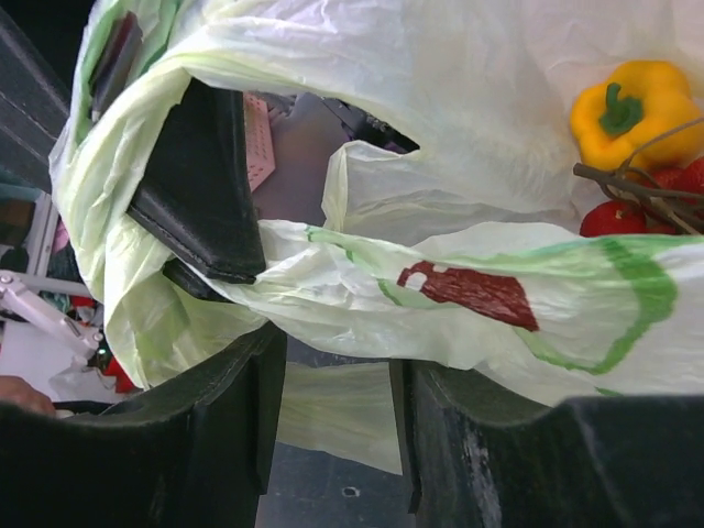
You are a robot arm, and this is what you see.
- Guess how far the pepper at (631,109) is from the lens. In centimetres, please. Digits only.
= 28.0
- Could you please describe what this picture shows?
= Two open black gripper jaws face a white and green plastic bag containing a yellow pepper and red tomatoes on a stem, while another black gripper-like part reaches into the bag's handle at the upper left.
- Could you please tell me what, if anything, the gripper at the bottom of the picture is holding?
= Its jaws are open and it doesn't appear to be holding anything.
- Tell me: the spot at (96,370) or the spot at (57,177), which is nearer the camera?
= spot at (57,177)
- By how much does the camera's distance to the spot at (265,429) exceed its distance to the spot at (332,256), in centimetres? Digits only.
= 2.6
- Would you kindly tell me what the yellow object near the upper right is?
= A yellow bell pepper
